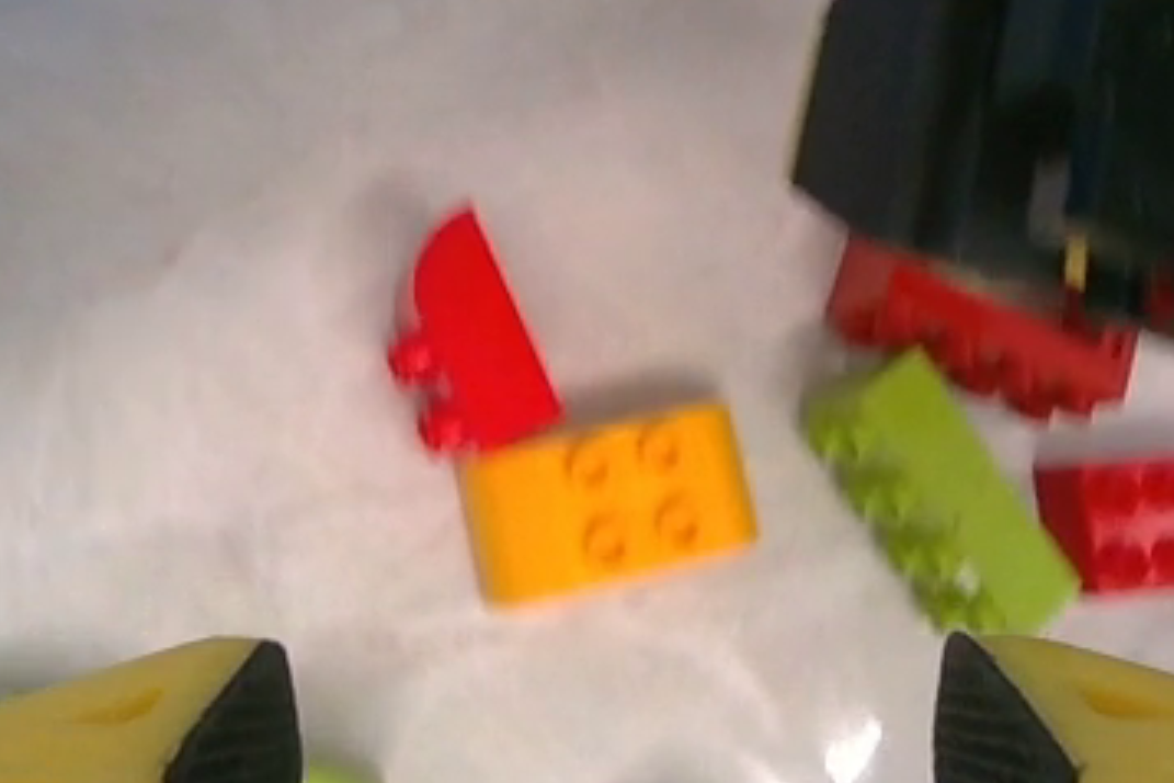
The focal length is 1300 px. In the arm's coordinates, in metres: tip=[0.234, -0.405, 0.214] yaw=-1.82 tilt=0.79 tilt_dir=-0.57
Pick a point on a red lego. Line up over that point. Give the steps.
Red lego: pixel (1169, 518)
Where the gripper would land: (331, 639)
Error right in the picture ≈ 0.190 m
Error up in the picture ≈ 0.025 m
Picture right, in the arm's axes = (cos(yaw), sin(yaw)) = (cos(-1.82), sin(-1.82)) = (-0.247, -0.969)
Picture up, in the arm's axes = (-sin(yaw), cos(yaw)) = (0.969, -0.247)
Move = error right × picture right + error up × picture up = 0.190 × (-0.247, -0.969) + 0.025 × (0.969, -0.247) = (-0.023, -0.190) m
Target = tip + move = (0.234, -0.405) + (-0.023, -0.190) = (0.211, -0.595) m
Length of the move = √((-0.023)² + (-0.190)²) = 0.191 m
Already lined up (within 0.02 m)? 0.191 ≥ 0.02, so no
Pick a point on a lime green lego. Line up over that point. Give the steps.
Lime green lego: pixel (978, 560)
Where the gripper would land: (331, 639)
Error right in the picture ≈ 0.131 m
Error up in the picture ≈ 0.015 m
Picture right, in the arm's axes = (cos(yaw), sin(yaw)) = (cos(-1.82), sin(-1.82)) = (-0.247, -0.969)
Picture up, in the arm's axes = (-sin(yaw), cos(yaw)) = (0.969, -0.247)
Move = error right × picture right + error up × picture up = 0.131 × (-0.247, -0.969) + 0.015 × (0.969, -0.247) = (-0.018, -0.131) m
Target = tip + move = (0.234, -0.405) + (-0.018, -0.131) = (0.216, -0.536) m
Length of the move = √((-0.018)² + (-0.131)²) = 0.132 m
Already lined up (within 0.02 m)? 0.132 ≥ 0.02, so no
